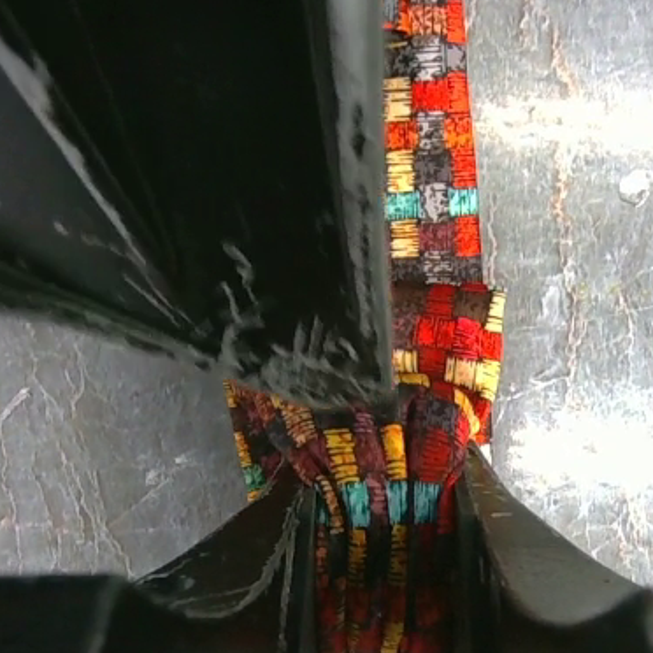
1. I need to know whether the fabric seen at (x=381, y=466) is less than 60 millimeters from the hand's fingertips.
Yes
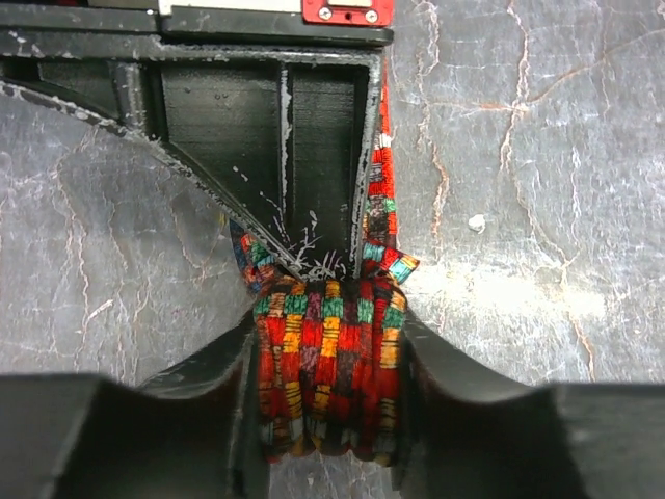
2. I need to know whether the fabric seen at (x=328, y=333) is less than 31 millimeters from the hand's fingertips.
No
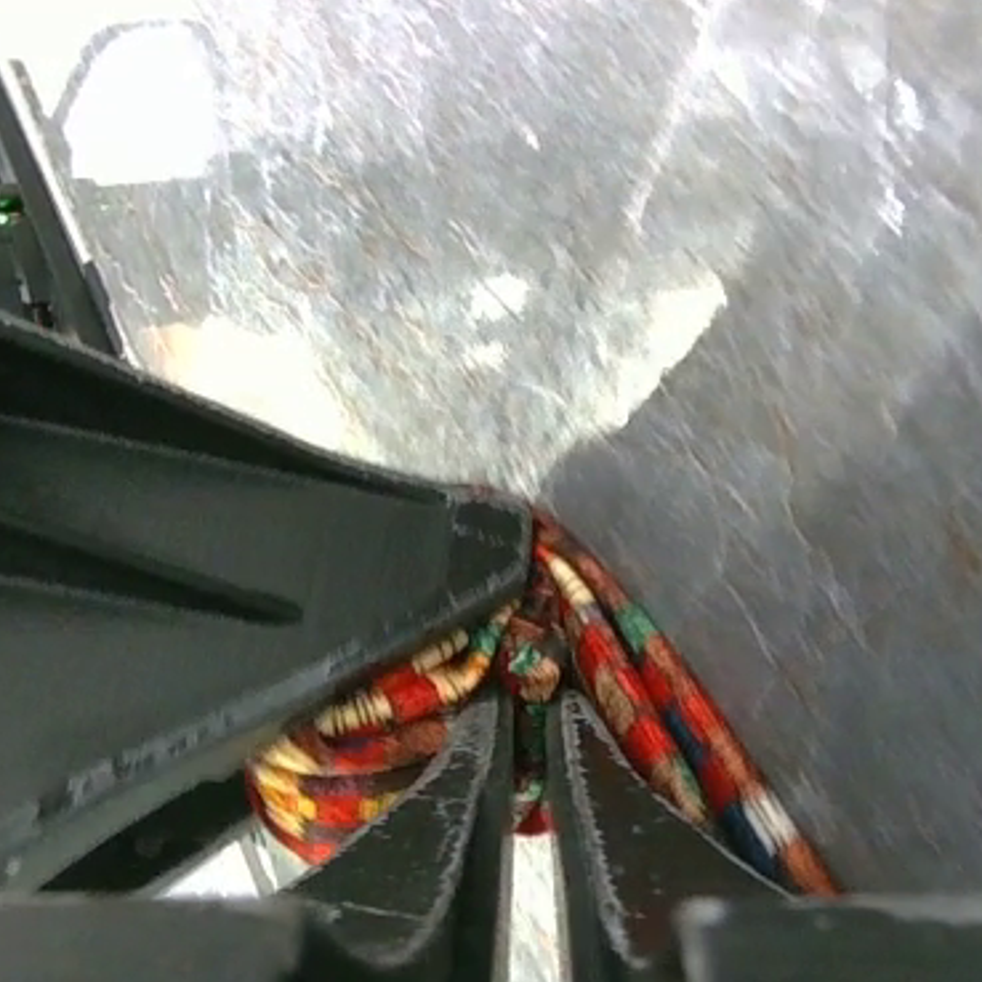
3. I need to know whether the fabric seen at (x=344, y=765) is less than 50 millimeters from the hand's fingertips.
Yes
